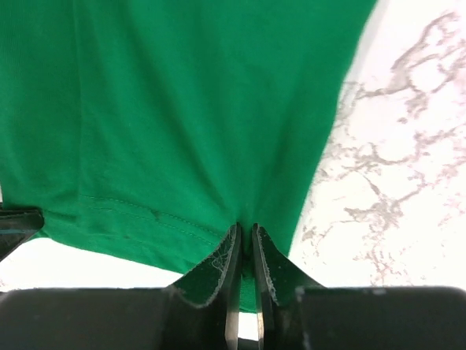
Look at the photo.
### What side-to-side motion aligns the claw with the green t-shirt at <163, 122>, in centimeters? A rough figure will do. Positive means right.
-4

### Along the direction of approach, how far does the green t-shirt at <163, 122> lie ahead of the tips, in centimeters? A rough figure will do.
4

